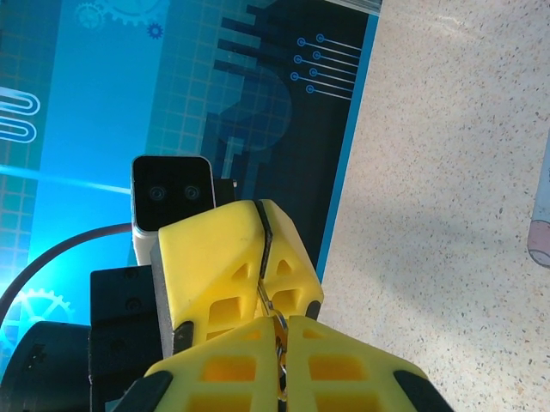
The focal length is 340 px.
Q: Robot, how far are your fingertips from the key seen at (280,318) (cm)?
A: 0.9
